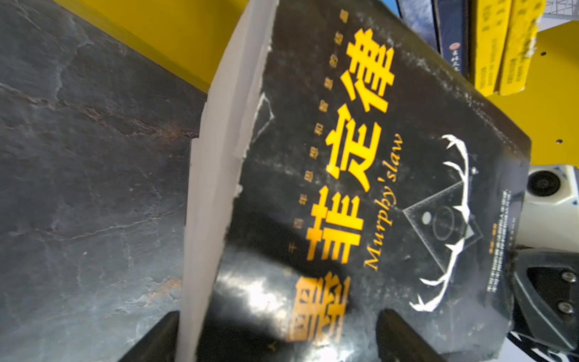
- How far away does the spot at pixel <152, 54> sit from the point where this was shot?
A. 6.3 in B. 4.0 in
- A
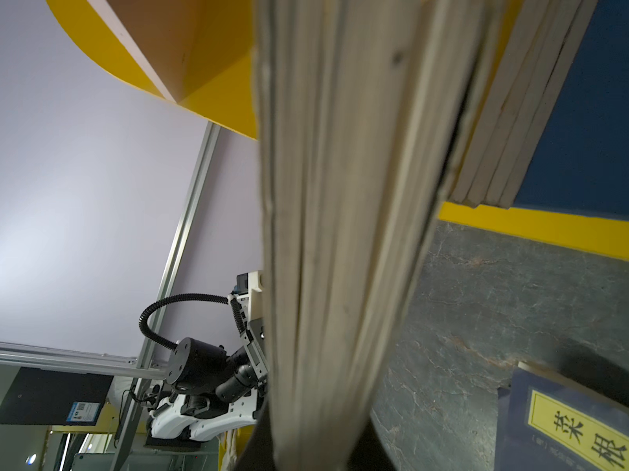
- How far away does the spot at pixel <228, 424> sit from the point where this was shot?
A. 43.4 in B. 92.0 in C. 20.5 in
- C
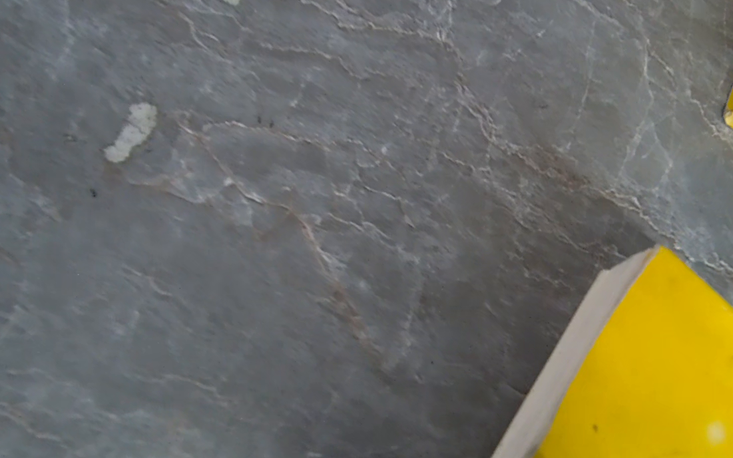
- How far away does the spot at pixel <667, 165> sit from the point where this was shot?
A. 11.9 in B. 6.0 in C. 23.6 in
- B
